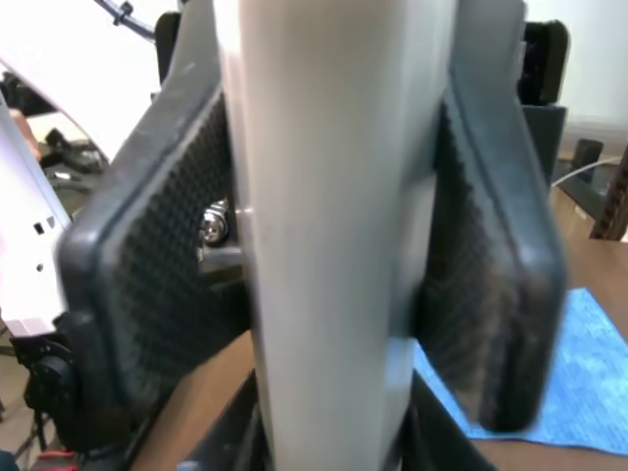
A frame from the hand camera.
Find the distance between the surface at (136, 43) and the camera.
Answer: 23.0 centimetres.
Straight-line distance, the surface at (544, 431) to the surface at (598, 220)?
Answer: 68.2 centimetres.
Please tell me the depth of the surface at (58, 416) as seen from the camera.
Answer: 35.9 centimetres.
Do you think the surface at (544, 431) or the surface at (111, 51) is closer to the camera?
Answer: The surface at (111, 51).
